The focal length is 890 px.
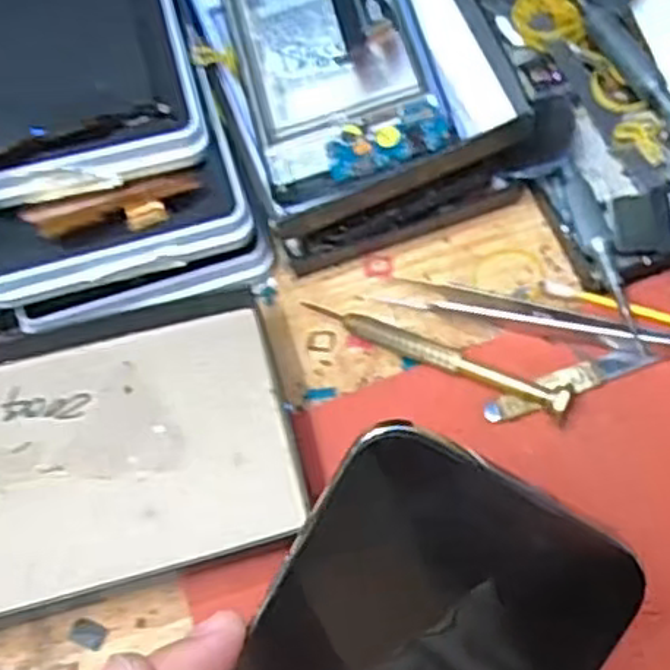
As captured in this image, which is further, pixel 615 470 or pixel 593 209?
pixel 593 209

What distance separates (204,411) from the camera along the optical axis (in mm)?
323

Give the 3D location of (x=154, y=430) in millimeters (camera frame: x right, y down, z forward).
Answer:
(-64, 35, 321)

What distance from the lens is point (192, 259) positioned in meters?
0.34

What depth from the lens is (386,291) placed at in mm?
356

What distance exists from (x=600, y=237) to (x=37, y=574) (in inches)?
9.14

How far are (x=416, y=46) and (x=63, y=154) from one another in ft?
0.44

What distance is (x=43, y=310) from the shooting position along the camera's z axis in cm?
35.6

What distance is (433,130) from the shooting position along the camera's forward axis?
1.065 ft

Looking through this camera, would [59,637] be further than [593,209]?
No

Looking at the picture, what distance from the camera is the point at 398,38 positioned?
0.34 meters

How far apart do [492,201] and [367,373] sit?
9.2 centimetres

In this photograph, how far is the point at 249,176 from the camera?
35.3 cm

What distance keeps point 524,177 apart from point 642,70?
71 mm

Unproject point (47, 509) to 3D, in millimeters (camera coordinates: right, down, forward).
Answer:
(-98, 61, 310)

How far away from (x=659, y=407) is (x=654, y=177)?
0.10 metres

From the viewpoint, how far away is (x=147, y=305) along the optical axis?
359mm

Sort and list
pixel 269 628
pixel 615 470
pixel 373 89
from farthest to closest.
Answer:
1. pixel 373 89
2. pixel 615 470
3. pixel 269 628

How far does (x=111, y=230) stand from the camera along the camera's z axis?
335mm

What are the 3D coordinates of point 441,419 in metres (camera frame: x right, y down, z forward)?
(0.039, 0.031, 0.321)

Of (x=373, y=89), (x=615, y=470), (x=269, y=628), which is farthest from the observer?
(x=373, y=89)

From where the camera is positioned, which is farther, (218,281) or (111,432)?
(218,281)

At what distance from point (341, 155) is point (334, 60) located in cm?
3.9
